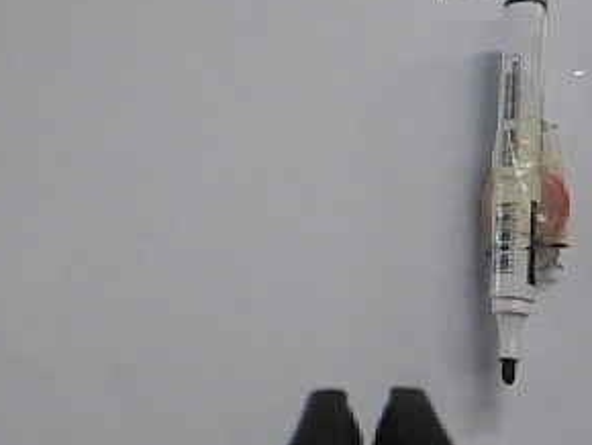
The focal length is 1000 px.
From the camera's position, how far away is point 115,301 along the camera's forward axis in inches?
13.59

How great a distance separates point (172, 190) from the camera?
1.168 ft

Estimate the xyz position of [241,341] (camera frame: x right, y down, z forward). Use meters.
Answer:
(-0.018, 0.040, 0.339)

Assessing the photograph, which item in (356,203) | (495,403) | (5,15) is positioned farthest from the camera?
(5,15)

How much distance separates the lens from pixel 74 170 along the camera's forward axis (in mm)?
361

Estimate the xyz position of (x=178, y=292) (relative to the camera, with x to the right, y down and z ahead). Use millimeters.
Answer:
(-39, 24, 345)

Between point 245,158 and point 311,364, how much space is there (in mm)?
77

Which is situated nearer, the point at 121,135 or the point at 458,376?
the point at 458,376

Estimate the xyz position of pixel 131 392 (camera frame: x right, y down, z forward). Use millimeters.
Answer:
(-53, 55, 336)

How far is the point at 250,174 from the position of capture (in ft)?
1.17

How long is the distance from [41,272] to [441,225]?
0.14 m

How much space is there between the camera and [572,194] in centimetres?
34.6

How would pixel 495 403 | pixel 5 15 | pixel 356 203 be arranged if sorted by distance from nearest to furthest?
pixel 495 403
pixel 356 203
pixel 5 15

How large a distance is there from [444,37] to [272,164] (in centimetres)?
8.0

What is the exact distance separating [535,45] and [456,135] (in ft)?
0.14

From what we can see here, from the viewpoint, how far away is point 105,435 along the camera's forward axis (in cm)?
33.2

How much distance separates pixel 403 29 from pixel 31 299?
0.16 meters

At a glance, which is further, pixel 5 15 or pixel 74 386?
pixel 5 15

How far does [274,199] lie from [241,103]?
39mm

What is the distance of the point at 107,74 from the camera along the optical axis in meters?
0.37

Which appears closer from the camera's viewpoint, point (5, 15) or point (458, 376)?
point (458, 376)

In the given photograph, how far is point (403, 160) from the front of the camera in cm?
35.4

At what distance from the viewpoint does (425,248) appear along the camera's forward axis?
34.4cm
